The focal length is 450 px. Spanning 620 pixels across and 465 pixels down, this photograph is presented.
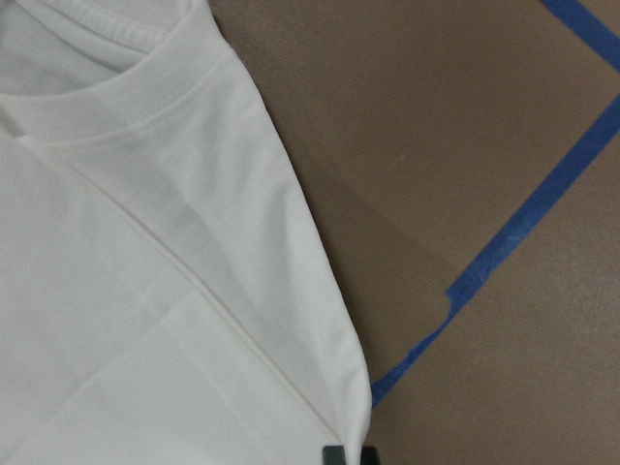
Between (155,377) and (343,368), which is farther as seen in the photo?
(155,377)

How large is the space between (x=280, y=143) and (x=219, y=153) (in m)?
0.026

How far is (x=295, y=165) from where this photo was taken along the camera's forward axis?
18.7 centimetres

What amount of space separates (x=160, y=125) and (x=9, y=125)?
0.064 metres

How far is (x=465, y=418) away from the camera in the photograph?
7.61 inches

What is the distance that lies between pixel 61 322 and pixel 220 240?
7.8cm

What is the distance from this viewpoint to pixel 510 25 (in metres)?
0.180

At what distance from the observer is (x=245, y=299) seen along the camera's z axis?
0.621ft

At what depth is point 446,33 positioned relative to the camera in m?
0.181

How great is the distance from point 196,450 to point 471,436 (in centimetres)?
11.9

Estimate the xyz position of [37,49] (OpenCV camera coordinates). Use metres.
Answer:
(-0.113, -0.075, 0.184)

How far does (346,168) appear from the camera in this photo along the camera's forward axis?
18.7 centimetres

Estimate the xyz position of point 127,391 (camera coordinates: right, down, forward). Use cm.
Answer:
(-8.0, 7.0, 19.4)

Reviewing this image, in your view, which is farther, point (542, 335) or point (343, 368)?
point (542, 335)

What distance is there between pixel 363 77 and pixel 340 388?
124mm

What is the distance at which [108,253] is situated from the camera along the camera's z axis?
0.190 meters

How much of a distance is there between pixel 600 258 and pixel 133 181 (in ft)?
0.648

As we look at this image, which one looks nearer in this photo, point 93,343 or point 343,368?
point 343,368

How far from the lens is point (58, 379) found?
194 millimetres

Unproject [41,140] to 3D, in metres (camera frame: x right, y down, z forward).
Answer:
(-0.113, -0.038, 0.187)

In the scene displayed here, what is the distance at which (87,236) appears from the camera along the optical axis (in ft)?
0.623
